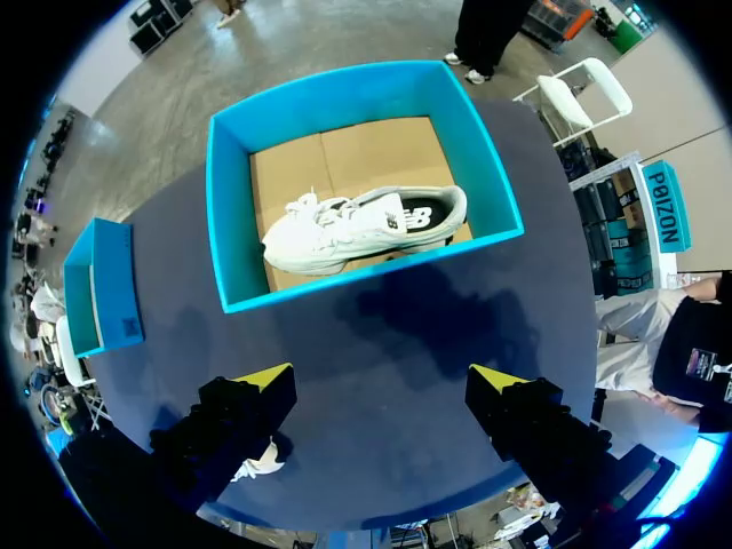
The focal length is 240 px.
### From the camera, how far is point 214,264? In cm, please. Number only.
23.5

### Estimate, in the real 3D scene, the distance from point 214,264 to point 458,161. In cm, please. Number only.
38.7

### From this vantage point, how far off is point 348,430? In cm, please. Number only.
38.0

